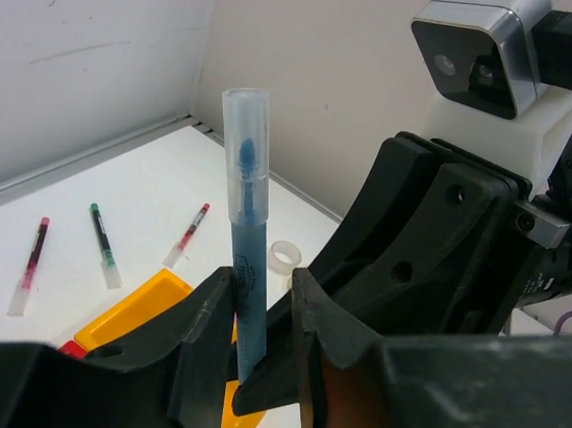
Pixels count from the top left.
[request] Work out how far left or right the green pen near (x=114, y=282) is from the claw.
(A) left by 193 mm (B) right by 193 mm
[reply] A
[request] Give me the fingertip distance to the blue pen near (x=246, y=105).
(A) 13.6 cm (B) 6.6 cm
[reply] B
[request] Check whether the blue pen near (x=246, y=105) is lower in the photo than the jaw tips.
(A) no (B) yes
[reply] A
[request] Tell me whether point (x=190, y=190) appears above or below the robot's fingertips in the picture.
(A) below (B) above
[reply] B
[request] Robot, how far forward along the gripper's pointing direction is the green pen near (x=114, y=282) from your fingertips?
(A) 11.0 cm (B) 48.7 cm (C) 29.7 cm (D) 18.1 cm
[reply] D
